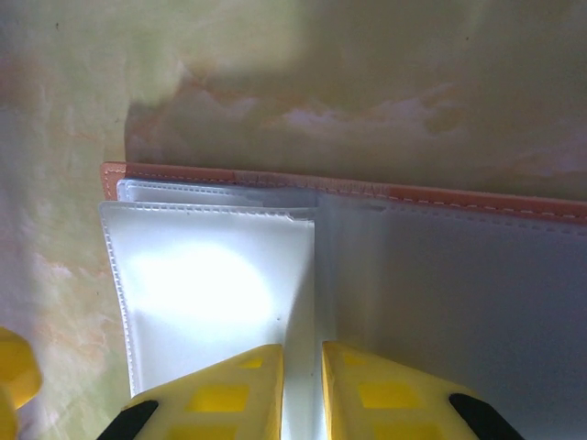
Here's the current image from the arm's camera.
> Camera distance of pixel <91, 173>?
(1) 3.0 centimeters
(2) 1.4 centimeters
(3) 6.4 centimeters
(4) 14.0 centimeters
4
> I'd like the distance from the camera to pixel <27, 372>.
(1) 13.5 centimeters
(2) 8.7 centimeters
2
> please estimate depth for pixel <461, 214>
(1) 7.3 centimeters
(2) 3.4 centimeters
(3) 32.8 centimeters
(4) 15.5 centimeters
1
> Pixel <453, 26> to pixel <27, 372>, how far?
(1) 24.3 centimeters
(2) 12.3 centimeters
2
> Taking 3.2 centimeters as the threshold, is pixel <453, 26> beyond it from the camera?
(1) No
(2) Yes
2
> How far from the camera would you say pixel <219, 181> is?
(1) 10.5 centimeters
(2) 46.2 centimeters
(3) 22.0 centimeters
1
